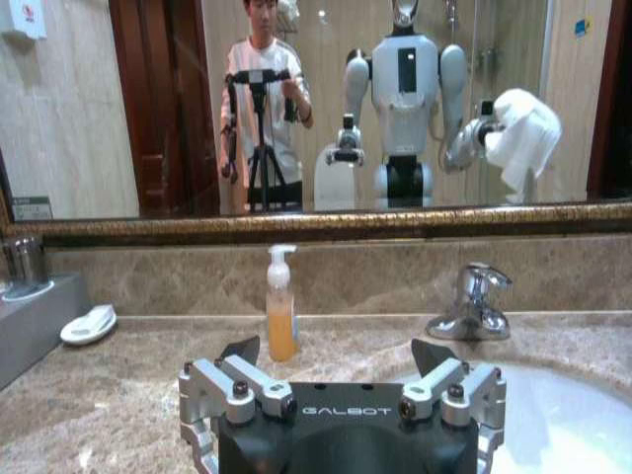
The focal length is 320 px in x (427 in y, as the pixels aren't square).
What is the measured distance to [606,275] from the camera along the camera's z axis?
66.1 centimetres

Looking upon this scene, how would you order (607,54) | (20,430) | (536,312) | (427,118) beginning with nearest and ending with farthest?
(20,430)
(536,312)
(427,118)
(607,54)

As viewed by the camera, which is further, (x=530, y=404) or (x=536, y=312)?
(x=536, y=312)

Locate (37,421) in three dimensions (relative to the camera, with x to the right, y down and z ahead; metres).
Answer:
(-0.439, 0.211, 0.499)

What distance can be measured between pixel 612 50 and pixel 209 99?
2175 mm

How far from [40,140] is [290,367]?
3.090 feet

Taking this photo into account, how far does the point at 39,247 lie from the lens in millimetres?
678

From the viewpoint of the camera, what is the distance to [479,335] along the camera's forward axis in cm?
61.4

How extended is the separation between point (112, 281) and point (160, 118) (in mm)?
1508

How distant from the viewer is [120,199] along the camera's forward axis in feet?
4.198

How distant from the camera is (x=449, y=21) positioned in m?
2.655

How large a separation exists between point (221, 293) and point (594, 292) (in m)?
0.801

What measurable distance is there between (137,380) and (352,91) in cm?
72.3

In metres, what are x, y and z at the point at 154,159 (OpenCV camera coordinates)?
(-1.059, -0.386, 2.058)

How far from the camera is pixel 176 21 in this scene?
1891 millimetres

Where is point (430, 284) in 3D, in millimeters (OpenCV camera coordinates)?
(237, 73, 693)

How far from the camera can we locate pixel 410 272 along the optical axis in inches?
27.20

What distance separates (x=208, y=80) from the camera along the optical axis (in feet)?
6.583

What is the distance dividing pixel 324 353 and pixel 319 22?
269.8cm

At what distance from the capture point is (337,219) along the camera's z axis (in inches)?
25.99

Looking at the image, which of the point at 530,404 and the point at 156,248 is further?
the point at 156,248

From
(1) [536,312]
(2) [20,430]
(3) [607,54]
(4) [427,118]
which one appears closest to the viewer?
(2) [20,430]

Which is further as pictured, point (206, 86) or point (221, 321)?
point (206, 86)
